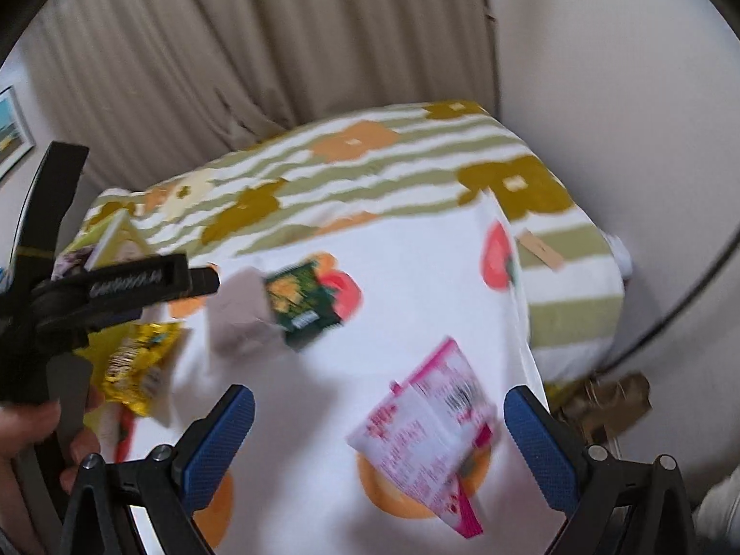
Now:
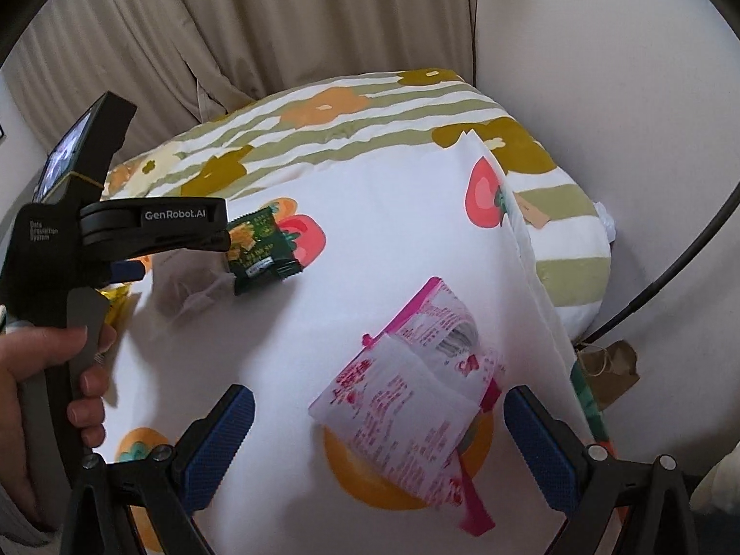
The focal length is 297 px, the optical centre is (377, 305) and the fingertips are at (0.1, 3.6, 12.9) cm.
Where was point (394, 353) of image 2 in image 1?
[414, 402]
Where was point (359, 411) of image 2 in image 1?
[387, 443]
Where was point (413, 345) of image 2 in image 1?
[428, 396]
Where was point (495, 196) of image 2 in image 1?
[505, 261]
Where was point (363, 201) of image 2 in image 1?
[394, 262]
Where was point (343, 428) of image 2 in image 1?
[374, 455]
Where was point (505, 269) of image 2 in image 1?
[507, 333]
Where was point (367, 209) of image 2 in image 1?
[397, 270]
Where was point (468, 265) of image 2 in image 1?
[479, 324]
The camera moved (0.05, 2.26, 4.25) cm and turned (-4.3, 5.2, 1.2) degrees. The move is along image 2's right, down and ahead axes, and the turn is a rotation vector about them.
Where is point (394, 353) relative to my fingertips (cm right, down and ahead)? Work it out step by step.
Same point in image 1: (414, 402)
Lens distortion: too large to triangulate
Depth: about 12.3 cm
Right of the camera = (x - centre x) * depth / focal length = (394 - 377) * 12.3 / 297 = 0.7 cm
Down from the camera = (y - centre y) * depth / focal length = (353 - 305) * 12.3 / 297 = 2.0 cm
From the fingertips = (right, down, depth) - fingertips = (0.7, 2.0, 12.3) - (0.1, 3.6, 12.9) = (0.6, -1.6, -0.6) cm
Between the fingers? maybe
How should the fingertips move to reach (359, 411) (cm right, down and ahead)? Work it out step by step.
Same point in image 1: (387, 443)
Lens distortion: small
Corrected for the turn = (387, 443) rotated by (4.3, -5.2, -1.2) degrees = (363, 417)
Parallax in y = 417 - 411 = 6 px, too small to triangulate
Depth: about 11.5 cm
Right of the camera: about -0.8 cm
Down from the camera: about 4.3 cm
From the fingertips = (right, down, depth) - fingertips = (-0.8, 4.3, 11.5) - (0.1, 3.6, 12.9) = (-0.9, 0.7, -1.4) cm
Between the fingers? yes
